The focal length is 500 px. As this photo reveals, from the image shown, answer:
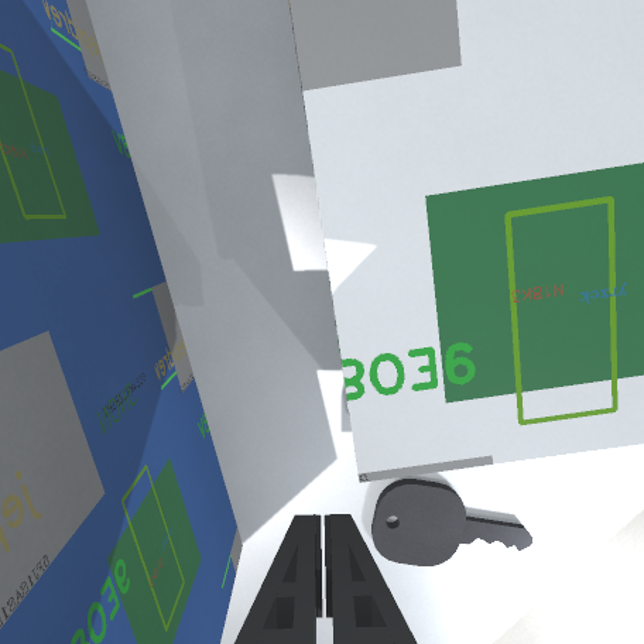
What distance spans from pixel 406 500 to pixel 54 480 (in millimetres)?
98

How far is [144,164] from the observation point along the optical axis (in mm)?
122

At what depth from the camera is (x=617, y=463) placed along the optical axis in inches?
5.50

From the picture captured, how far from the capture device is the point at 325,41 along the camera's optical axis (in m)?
0.084

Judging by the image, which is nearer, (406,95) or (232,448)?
(406,95)

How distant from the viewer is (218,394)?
13.4 cm

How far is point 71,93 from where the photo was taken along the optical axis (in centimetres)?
9.6

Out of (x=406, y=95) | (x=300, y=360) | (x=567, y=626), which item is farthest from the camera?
(x=567, y=626)

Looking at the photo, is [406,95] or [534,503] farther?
[534,503]

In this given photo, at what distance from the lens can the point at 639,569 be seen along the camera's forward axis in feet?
0.490

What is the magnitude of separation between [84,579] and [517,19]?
109 mm

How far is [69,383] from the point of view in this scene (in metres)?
0.074

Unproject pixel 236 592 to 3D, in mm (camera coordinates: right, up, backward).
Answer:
(-26, -81, -147)

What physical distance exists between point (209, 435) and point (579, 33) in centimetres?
12.0

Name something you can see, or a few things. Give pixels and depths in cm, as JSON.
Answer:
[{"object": "key", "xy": [432, 524], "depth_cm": 14.0}]

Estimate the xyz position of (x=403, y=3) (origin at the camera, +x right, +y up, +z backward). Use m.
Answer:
(0.013, 0.053, -0.083)

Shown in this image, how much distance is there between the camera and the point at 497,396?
0.097 meters

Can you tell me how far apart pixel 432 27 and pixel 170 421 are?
0.092 m
